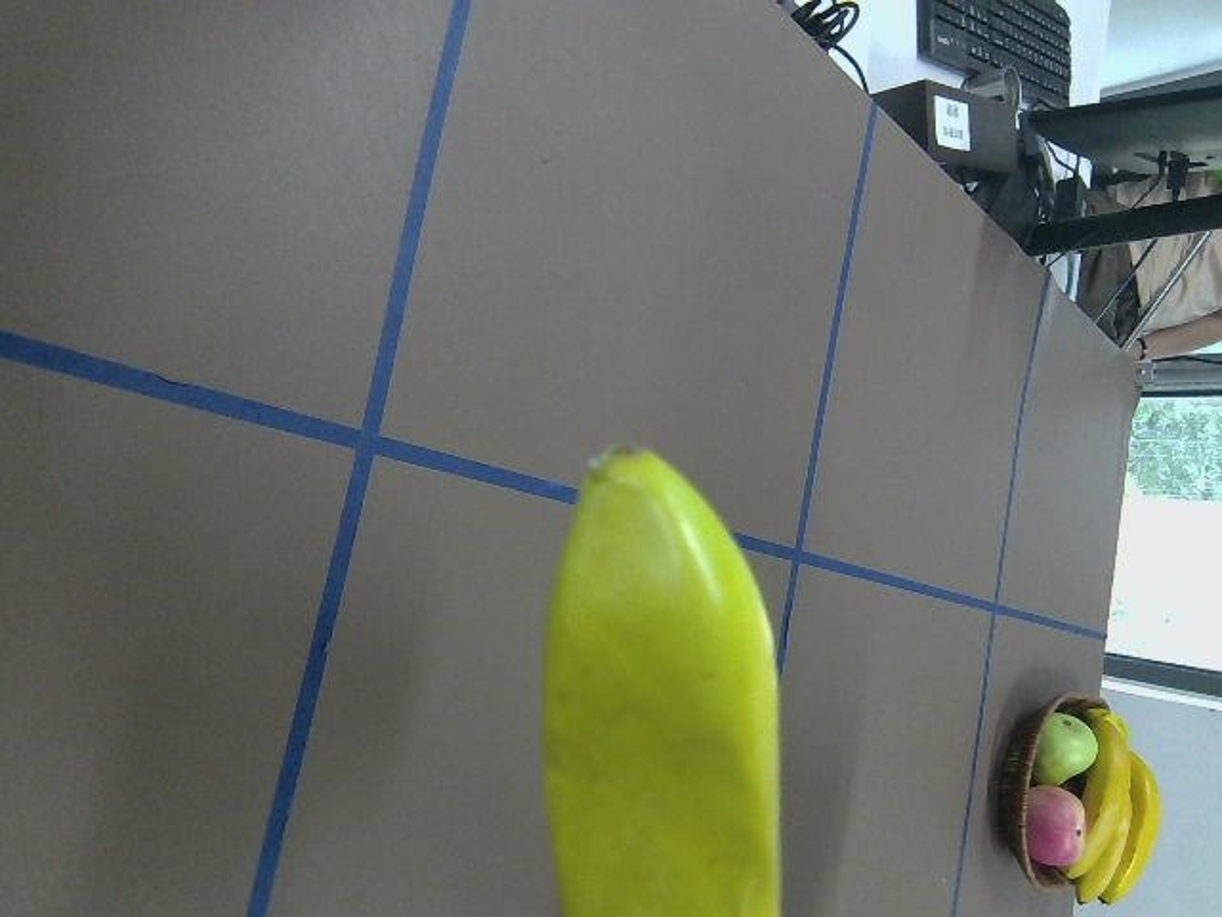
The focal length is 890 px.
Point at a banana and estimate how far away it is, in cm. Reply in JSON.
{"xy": [659, 692], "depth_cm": 12.5}
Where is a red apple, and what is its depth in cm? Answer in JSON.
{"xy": [1054, 810], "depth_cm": 97.2}
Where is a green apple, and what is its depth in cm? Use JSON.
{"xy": [1066, 749], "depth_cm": 100.1}
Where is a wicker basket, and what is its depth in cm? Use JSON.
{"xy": [1020, 753], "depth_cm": 100.5}
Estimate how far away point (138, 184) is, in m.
0.37
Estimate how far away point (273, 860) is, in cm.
42.4
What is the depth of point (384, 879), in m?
0.47
